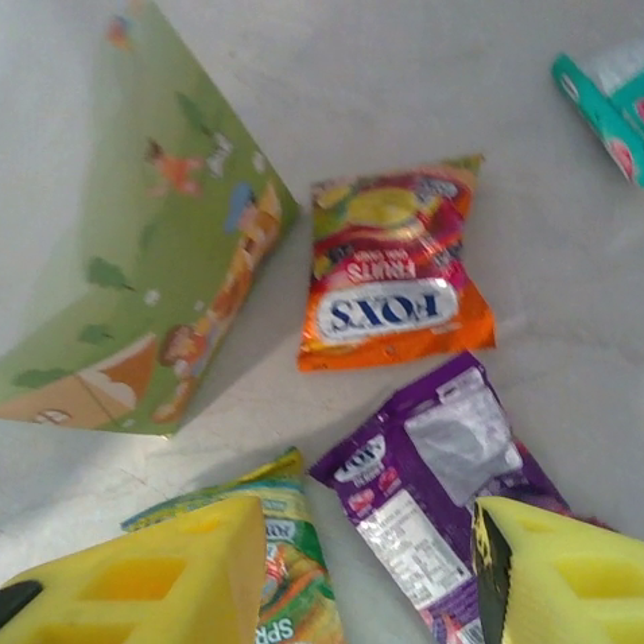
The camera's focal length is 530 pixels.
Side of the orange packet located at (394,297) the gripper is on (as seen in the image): left
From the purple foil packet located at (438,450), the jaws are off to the left as seen in the photo.
